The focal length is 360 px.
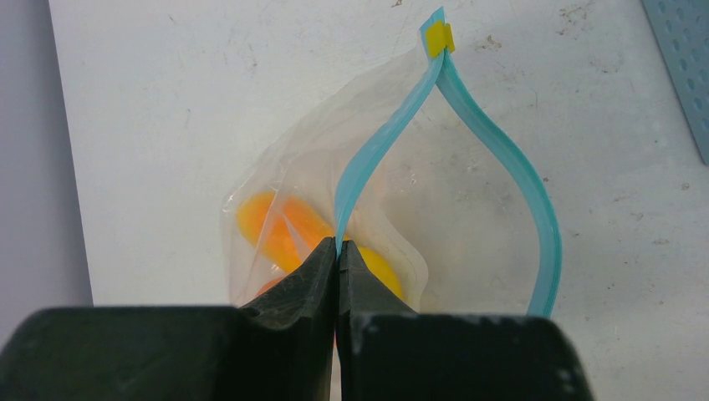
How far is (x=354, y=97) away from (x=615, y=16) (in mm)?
223

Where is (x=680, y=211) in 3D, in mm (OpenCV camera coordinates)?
(247, 5, 268)

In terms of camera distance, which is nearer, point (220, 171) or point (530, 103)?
point (530, 103)

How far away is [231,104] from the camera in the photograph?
0.397m

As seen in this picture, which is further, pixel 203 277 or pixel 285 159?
pixel 203 277

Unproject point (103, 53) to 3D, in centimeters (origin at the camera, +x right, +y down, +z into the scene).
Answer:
(-32.1, -19.5, 46.0)

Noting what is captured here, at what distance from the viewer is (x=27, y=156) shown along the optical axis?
44.5 centimetres

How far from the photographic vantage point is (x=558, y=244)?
291 millimetres

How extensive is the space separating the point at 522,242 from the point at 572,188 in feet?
0.192

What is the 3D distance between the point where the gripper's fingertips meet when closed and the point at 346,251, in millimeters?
24

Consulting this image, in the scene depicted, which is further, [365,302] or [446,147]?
[446,147]

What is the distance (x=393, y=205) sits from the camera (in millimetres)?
337

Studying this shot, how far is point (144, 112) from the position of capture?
0.436 m

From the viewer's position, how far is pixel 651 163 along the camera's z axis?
0.902 feet

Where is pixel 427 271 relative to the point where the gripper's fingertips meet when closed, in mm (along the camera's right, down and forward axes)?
(73, 42, 176)

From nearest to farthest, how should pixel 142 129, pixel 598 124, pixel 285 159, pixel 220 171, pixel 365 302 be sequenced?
pixel 365 302 → pixel 598 124 → pixel 285 159 → pixel 220 171 → pixel 142 129

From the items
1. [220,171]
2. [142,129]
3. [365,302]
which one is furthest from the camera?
[142,129]

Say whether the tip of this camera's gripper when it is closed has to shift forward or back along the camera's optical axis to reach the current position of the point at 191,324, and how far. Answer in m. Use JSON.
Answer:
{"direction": "back", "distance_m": 0.117}

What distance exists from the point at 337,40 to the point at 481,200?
0.688 feet

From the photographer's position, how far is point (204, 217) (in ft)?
1.325

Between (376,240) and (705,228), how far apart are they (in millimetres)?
248

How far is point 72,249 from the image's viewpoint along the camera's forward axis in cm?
46.6

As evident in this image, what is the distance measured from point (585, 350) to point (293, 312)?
303mm

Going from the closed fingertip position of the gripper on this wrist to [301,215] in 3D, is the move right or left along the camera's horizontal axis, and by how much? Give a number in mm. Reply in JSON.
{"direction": "left", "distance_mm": 43}

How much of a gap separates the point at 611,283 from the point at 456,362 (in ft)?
1.054

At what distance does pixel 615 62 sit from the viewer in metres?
0.284

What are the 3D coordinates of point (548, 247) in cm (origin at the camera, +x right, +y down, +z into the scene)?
(16.1, 3.5, 29.5)
